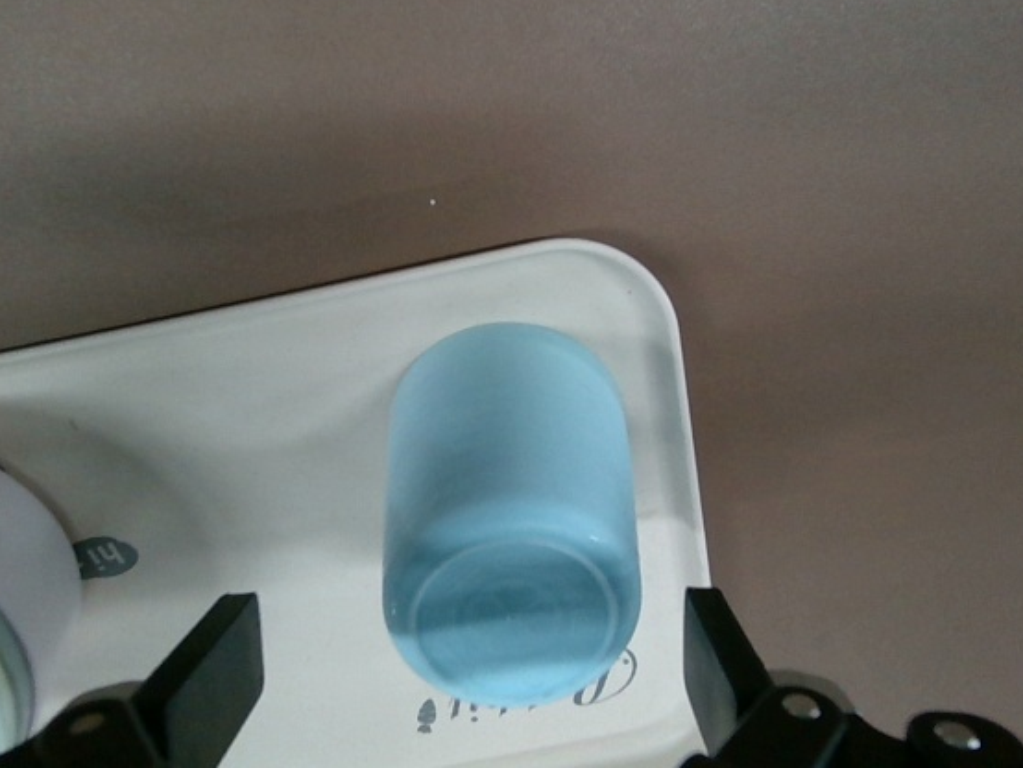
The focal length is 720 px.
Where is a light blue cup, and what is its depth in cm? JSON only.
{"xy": [512, 512], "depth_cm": 14.2}
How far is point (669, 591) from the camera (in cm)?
25.4
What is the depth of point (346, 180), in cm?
20.1
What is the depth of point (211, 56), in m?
0.188
